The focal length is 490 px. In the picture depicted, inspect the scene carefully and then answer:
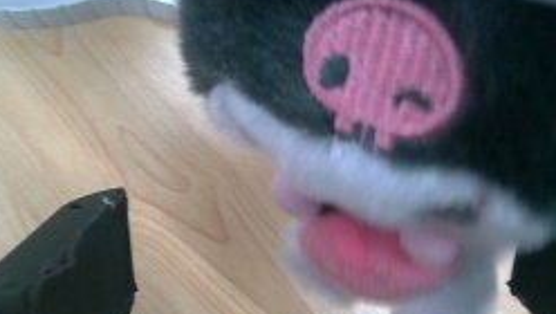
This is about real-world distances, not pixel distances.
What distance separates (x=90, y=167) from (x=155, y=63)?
0.160ft

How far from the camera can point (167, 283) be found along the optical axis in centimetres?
18.8

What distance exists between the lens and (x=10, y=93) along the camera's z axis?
192mm

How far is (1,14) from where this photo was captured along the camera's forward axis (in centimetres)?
18.8

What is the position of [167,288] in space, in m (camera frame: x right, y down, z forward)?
(-0.043, 0.051, 0.188)

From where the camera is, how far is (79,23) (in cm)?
19.9

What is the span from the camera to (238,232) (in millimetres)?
193

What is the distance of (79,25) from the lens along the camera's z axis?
199 millimetres

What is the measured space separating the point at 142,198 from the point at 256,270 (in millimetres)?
53

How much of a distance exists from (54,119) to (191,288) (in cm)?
8.5

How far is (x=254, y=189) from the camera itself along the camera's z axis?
0.645 feet

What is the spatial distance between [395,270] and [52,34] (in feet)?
0.58

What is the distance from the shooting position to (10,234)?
0.607ft

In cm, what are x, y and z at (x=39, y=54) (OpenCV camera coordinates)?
(-9.5, -4.0, 19.6)
